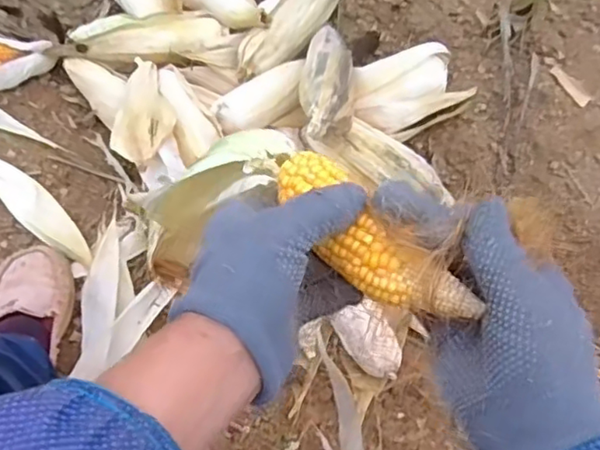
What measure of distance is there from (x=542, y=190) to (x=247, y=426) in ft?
1.478

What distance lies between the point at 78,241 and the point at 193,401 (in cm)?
53.4

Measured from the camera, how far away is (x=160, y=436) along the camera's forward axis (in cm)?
24.0

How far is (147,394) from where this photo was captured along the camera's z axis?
0.793 feet

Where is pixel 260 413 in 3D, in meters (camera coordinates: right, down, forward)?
(-0.045, 0.217, 0.698)

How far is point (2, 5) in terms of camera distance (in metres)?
0.883

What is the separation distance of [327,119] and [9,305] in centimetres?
39.8

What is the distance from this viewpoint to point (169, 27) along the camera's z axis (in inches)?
32.66

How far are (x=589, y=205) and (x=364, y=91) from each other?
30.6 cm

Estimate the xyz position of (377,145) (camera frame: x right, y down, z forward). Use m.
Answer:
(0.090, -0.092, 0.703)

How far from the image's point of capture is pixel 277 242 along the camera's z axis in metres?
0.276

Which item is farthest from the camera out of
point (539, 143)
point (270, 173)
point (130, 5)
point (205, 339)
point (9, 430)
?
point (130, 5)

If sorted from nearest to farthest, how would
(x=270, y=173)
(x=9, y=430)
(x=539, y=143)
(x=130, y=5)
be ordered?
(x=9, y=430) → (x=270, y=173) → (x=539, y=143) → (x=130, y=5)

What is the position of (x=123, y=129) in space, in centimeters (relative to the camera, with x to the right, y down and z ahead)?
(-19.2, -10.4, 66.0)

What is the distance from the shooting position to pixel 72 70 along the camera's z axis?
0.813 m

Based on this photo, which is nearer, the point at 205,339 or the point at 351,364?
the point at 205,339

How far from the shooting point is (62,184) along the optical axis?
767mm

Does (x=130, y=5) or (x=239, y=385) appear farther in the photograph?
(x=130, y=5)

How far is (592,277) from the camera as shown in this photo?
2.356ft

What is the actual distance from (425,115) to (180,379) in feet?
2.016

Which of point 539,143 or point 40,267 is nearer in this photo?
point 40,267

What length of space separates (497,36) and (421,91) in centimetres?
12.8

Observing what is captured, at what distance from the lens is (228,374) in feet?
0.855
